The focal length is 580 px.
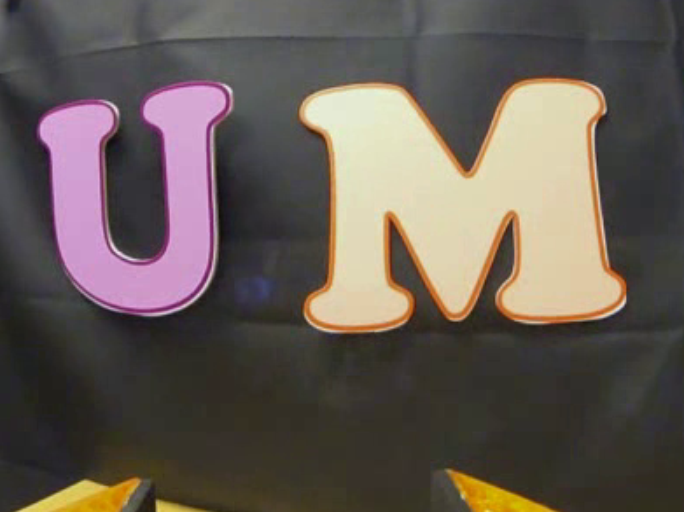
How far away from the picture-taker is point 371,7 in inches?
26.32

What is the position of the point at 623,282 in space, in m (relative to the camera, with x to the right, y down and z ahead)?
(0.326, 0.036, 0.594)

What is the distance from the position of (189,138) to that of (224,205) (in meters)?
0.104

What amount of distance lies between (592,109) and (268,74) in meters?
0.405

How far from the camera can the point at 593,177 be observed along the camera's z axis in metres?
0.614

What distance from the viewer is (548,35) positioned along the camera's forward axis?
63.3 cm

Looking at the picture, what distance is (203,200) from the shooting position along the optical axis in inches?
25.92

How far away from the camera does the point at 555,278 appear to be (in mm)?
613

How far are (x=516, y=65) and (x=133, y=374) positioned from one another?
26.23 inches

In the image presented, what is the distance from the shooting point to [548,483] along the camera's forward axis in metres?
0.600

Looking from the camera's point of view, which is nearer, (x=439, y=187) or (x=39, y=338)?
(x=439, y=187)

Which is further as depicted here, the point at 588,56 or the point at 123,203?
the point at 123,203

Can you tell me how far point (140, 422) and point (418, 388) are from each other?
1.242 ft

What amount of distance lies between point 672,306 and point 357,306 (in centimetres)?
37.4

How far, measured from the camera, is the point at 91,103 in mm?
710

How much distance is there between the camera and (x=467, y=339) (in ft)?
2.044

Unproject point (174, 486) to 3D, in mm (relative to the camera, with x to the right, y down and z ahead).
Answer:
(-231, 376, 717)

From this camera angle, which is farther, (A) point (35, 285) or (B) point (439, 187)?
(A) point (35, 285)

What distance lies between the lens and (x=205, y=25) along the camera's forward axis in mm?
695

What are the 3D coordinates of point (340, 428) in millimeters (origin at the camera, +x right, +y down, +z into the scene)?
(1, 236, 651)

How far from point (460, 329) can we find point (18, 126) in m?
0.717
